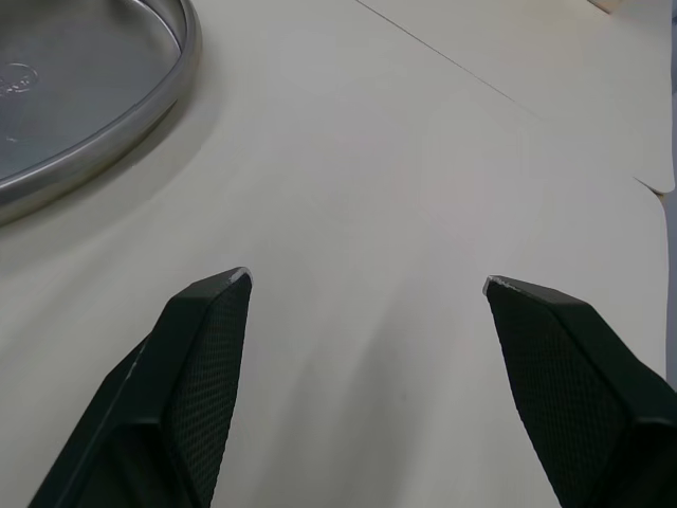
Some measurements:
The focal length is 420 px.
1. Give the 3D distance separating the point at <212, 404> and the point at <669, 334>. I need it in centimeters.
21.5cm
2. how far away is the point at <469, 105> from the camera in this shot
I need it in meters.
0.231m
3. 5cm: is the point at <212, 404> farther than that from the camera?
yes
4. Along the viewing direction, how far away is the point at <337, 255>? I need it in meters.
0.158m
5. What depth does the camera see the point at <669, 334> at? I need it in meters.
0.192m
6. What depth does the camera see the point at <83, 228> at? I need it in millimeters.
133mm
